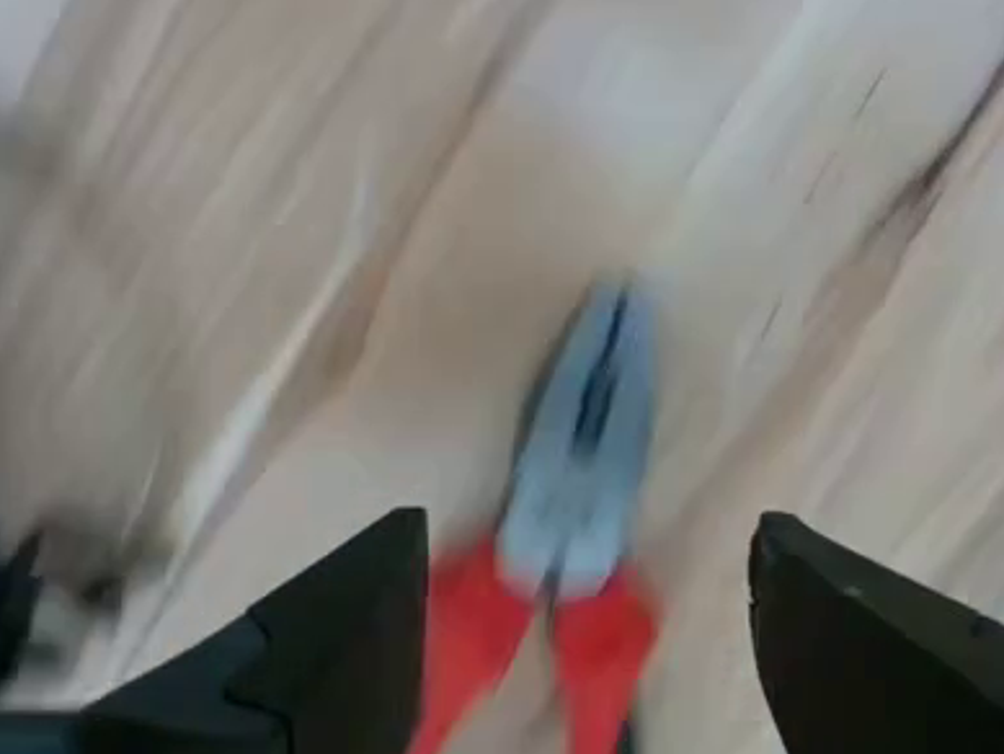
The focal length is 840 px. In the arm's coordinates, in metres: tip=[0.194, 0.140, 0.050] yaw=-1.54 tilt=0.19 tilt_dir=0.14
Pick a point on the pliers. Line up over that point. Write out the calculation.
Pliers: at (545, 564)
Spot straight below the gripper: (583, 482)
Offset right in the picture: about -0.007 m
Offset up in the picture: about -0.016 m
Picture right, in the arm's axes = (cos(yaw), sin(yaw)) = (cos(-1.54), sin(-1.54)) = (0.031, -1.000)
Picture up, in the arm's axes = (-sin(yaw), cos(yaw)) = (1.000, 0.031)
Move = offset right * picture right + offset up * picture up = -0.007 * (0.031, -1.000) + (-0.016) * (1.000, 0.031) = (-0.016, 0.007) m
Goal = tip + move = (0.194, 0.140) + (-0.016, 0.007) = (0.178, 0.147) m
Length of the move = sqrt((-0.016)^2 + 0.007^2) = 0.017 m
Already lined up (within 0.02 m)? 0.017 < 0.02, so yes
